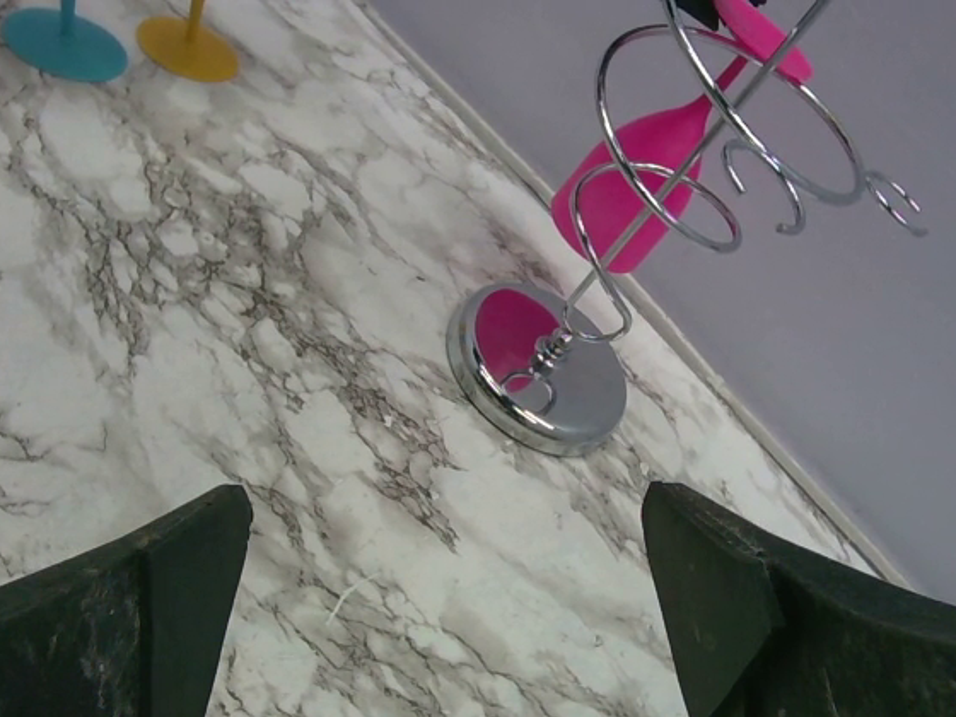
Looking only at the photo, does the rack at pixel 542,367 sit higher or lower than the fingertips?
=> Higher
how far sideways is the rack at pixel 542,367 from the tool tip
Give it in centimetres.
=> Right: 5.8 cm
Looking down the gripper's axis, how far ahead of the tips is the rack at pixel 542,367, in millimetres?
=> 249 mm
